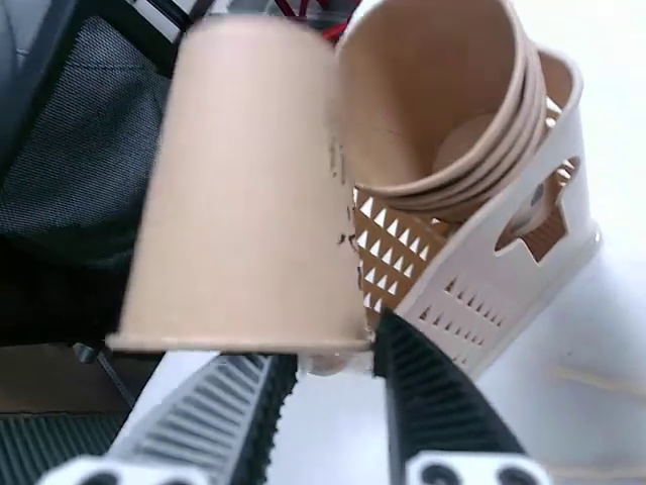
larger camera distance pixel (511,150) or pixel (615,249): Pixel (615,249).
further back: pixel (42,39) or pixel (583,437): Pixel (42,39).
pixel (378,431) depth (from camera): 11.4 in.
